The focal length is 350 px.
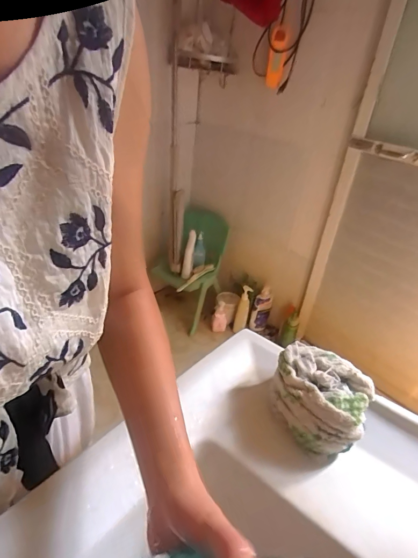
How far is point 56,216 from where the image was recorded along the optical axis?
21.9 cm

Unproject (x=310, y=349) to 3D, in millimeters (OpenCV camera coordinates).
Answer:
(131, 91, 456)

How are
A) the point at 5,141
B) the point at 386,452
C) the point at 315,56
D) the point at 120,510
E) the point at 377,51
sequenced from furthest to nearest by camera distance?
1. the point at 315,56
2. the point at 377,51
3. the point at 386,452
4. the point at 120,510
5. the point at 5,141

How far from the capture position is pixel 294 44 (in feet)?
4.196

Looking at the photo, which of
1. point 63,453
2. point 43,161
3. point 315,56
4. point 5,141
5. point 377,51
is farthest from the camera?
point 315,56

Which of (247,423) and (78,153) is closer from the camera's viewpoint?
(78,153)

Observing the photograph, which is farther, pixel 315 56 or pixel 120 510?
pixel 315 56

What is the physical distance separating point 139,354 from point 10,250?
0.512ft

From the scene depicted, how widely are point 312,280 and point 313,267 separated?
60 millimetres

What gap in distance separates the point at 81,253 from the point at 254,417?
0.324 metres

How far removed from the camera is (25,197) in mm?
210

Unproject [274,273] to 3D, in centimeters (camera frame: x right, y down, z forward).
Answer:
(31.3, -2.7, 168.3)

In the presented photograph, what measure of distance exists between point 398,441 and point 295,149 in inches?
50.72

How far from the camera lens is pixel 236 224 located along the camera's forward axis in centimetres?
179.8

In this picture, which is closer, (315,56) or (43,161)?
(43,161)

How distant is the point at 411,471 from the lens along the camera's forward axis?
40.2cm

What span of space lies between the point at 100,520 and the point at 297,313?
137.5cm

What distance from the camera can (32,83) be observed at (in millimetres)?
185

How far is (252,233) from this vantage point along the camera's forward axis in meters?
1.741

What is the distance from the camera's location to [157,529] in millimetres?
252

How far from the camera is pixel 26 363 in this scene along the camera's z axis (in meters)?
0.235

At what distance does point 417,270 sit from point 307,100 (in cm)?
76.7

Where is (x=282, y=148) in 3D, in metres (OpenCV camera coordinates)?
(0.318, -0.562, 1.520)
